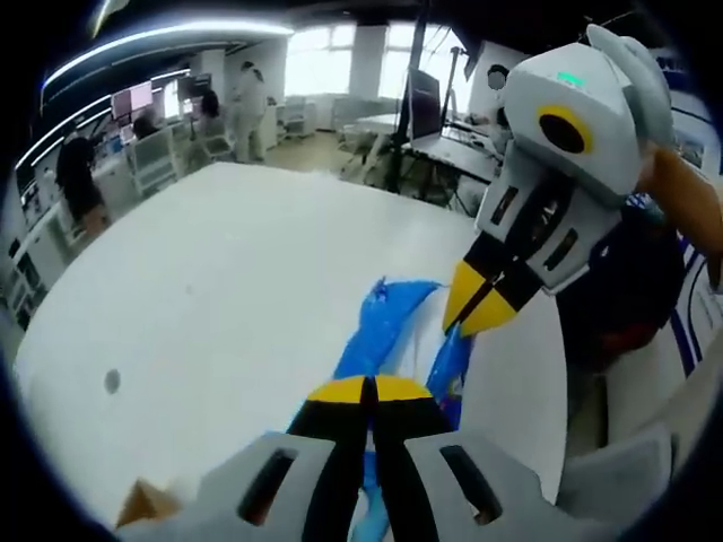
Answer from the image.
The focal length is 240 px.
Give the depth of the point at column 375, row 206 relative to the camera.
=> 21.2 inches
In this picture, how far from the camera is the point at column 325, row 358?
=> 10.2 inches
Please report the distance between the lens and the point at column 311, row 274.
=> 14.1 inches
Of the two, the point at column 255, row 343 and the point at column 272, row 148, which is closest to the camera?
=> The point at column 255, row 343
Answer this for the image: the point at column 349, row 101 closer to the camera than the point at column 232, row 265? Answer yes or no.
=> No
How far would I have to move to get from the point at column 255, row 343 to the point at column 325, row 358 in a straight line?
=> 3.5 inches
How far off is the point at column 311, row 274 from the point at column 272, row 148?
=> 157.3 inches
